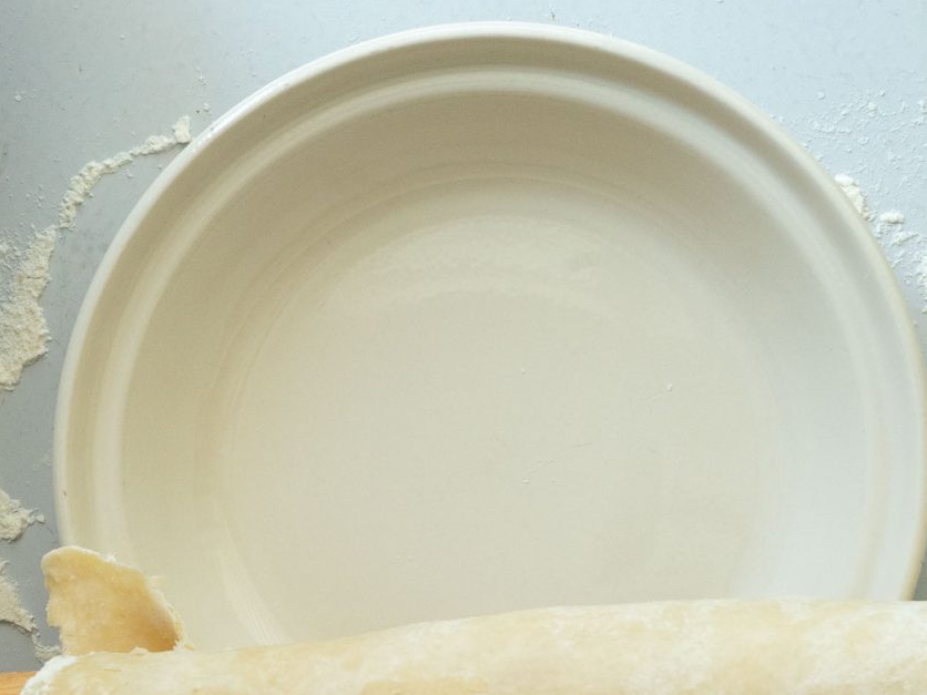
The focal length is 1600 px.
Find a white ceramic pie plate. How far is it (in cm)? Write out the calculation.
Pixel: (491, 351)
Edge pixels: (69, 358), (914, 345)
Span in pixels = sqrt((914 - 69)^2 + (358 - 345)^2) = 845 px
Physical span: about 26.0 cm
Depth = focal length * physical span / span in pixels = 1600 * 26.0 / 845 = 49.2 cm
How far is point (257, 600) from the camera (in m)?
0.496
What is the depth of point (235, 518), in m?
0.497
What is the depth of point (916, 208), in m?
0.521
